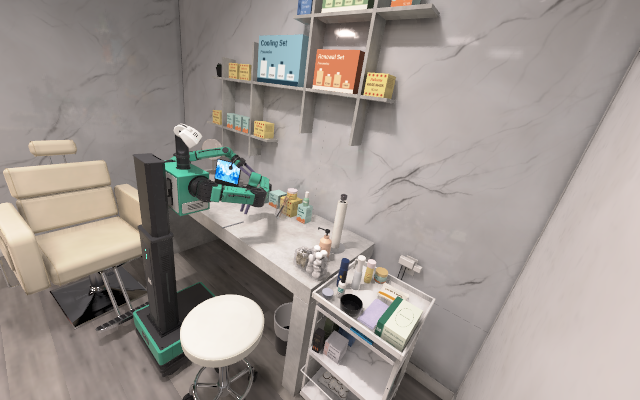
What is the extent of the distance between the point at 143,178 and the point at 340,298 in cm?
105.3

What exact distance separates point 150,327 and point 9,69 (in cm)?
219.7

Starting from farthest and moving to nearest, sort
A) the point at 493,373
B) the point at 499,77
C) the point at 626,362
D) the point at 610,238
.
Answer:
the point at 499,77 → the point at 493,373 → the point at 610,238 → the point at 626,362

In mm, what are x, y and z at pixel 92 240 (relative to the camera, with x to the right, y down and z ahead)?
(-1538, 274, 1712)

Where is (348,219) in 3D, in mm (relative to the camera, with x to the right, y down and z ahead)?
(200, 137, 1774)

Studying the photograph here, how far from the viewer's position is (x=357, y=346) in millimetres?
1350

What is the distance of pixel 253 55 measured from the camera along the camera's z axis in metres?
1.857

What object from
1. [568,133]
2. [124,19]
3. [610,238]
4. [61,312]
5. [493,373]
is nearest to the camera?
[610,238]

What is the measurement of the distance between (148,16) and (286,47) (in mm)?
1736

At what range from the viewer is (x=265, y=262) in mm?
1374

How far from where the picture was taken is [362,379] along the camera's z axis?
1191mm

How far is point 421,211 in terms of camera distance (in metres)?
1.442

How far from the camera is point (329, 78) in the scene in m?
1.510

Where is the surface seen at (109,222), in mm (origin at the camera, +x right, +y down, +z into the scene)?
(-1611, 172, 1939)

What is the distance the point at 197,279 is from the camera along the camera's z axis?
2245 millimetres

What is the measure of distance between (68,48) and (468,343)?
360.4 centimetres

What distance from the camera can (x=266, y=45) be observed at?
176.9cm

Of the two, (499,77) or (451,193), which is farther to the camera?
(451,193)

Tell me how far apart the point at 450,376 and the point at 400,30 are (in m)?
2.001

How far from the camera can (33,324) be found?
1660mm

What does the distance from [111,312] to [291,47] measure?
2.234 metres

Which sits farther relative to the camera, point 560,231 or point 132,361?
point 132,361

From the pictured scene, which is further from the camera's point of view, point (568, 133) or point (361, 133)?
point (361, 133)
